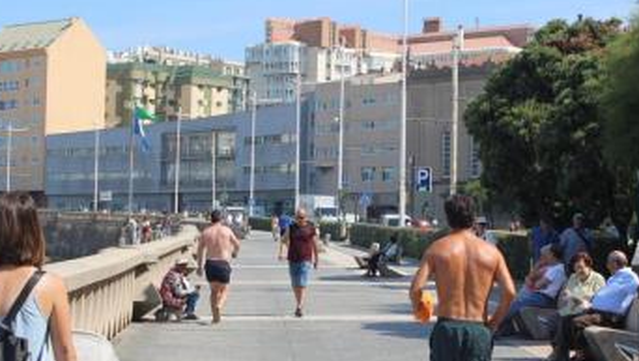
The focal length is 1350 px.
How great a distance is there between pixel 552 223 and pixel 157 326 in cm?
1309

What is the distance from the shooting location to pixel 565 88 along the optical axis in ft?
95.0

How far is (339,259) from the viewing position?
161ft

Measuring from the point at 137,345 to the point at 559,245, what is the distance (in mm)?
6167

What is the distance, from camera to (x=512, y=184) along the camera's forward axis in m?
31.4

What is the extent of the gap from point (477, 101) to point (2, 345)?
28.8m

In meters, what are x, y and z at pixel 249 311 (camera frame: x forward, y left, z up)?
(22.71, 1.16, -2.18)

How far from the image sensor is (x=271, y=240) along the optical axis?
7310cm

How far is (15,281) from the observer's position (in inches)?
204

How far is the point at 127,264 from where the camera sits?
695 inches

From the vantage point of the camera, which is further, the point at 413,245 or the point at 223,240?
the point at 413,245

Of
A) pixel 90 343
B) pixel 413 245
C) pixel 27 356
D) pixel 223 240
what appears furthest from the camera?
pixel 413 245

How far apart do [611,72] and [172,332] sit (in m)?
8.52

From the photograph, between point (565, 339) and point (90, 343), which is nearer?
point (90, 343)

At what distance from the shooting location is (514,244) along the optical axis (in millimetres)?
33626

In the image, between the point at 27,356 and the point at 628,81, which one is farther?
the point at 628,81

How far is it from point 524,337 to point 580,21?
15.1 meters

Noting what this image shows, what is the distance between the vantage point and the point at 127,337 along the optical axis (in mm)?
17747

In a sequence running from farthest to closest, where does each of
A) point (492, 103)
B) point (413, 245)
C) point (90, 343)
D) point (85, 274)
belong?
1. point (413, 245)
2. point (492, 103)
3. point (85, 274)
4. point (90, 343)

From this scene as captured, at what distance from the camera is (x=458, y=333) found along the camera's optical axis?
27.4 feet

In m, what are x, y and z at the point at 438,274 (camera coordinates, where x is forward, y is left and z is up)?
(8.51, -0.75, -0.59)

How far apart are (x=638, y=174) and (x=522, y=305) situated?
7.40 metres

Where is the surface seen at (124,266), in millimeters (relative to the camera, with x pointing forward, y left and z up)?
(17030, 2428, -1069)
